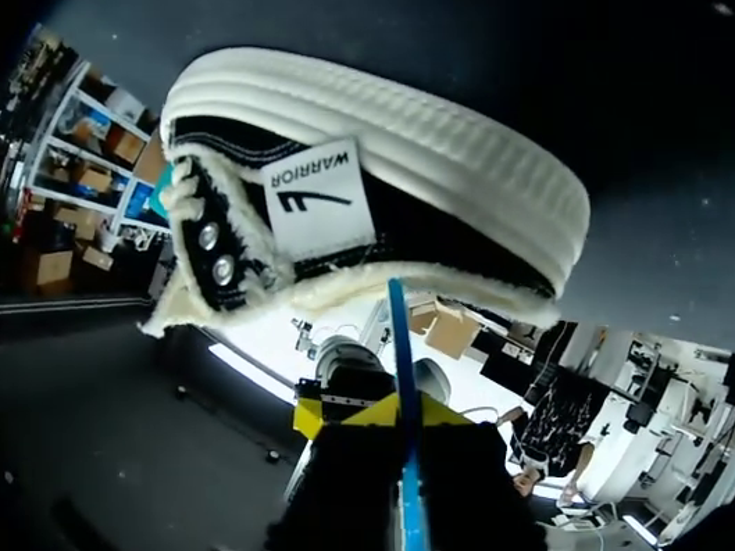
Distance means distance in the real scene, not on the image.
Tell me the distance between the point at column 304, row 399 and the point at column 632, row 422. Round it.

approximately 433cm

If you measured straight from the point at column 378, row 178 to the point at column 511, row 157 with a ruler, what would you get? Round it.

approximately 4cm

I want the one farther from the camera, the point at column 238, row 461 or the point at column 566, row 408.

the point at column 238, row 461

Which lies at the greater depth: the point at column 632, row 422 or the point at column 511, row 157?

the point at column 632, row 422

